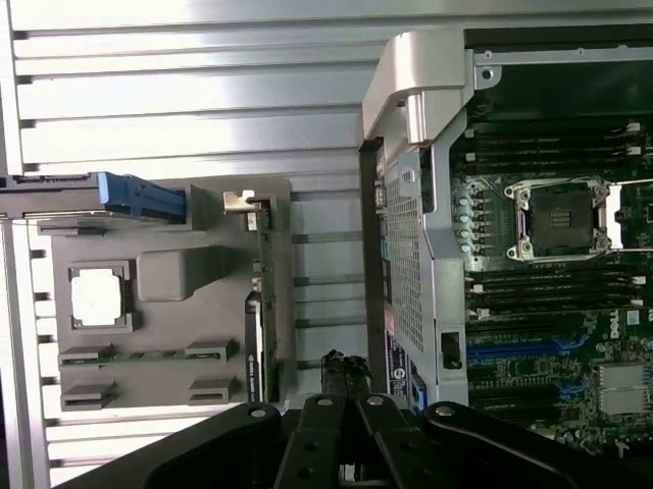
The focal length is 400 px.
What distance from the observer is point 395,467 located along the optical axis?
0.077 m

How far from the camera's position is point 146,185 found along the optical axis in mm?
256

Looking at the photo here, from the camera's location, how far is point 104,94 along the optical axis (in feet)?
1.209

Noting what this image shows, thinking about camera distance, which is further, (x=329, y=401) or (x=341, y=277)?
(x=341, y=277)

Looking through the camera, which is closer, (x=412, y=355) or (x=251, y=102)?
(x=412, y=355)

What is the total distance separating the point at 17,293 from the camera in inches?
14.56

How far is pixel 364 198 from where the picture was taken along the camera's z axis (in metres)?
0.361

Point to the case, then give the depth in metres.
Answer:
(443,234), 0.222 metres

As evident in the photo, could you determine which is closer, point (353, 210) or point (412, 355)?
point (412, 355)

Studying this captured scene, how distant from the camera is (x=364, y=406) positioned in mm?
108

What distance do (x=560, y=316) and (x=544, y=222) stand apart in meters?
0.088

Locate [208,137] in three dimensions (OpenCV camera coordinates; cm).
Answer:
(-10.8, -10.4, 37.1)

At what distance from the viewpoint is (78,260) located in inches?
14.27

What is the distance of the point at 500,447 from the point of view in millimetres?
87

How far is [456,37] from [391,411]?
0.189 metres

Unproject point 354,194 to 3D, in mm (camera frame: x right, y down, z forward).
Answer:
(27, -52, 377)

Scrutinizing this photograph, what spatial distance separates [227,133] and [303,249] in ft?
0.420

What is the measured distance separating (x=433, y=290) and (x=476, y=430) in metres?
0.122
